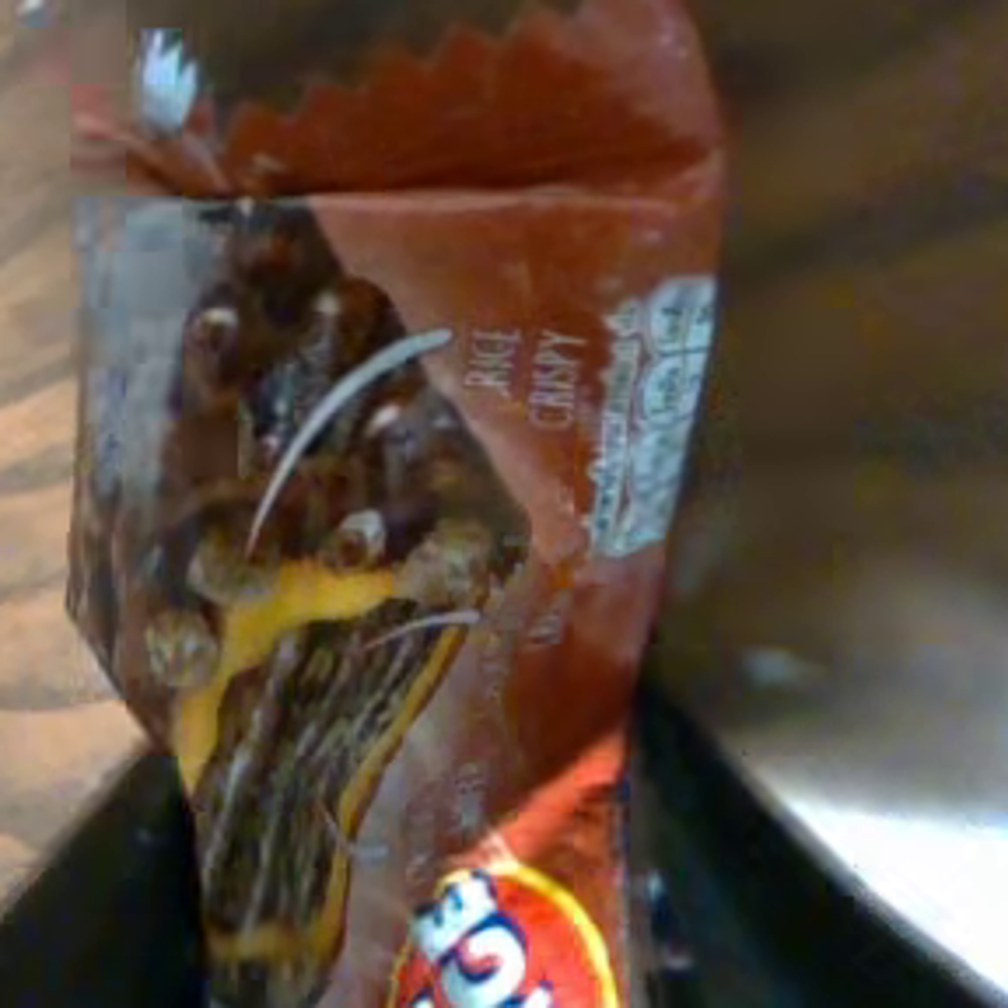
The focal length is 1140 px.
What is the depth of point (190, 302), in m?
0.076
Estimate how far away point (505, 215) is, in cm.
7.3
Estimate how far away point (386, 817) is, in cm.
7.4
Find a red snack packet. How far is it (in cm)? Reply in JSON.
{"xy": [400, 292], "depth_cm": 7.3}
